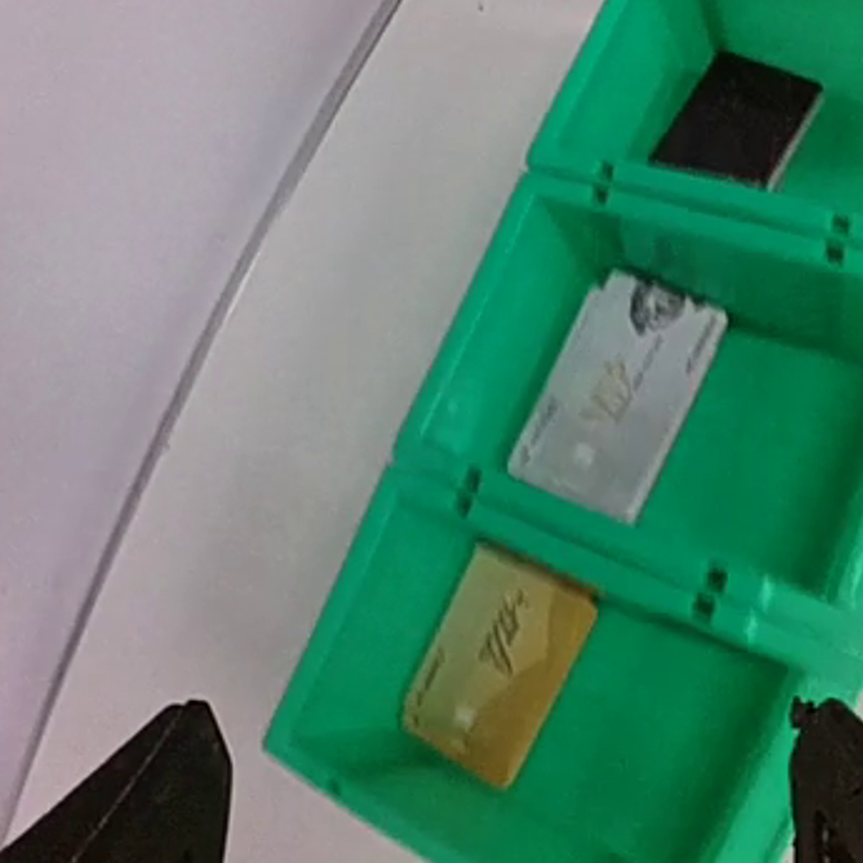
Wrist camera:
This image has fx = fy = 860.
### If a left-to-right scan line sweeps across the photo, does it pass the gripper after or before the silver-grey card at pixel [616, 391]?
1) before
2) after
1

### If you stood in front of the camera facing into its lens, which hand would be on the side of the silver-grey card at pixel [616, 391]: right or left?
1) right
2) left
2

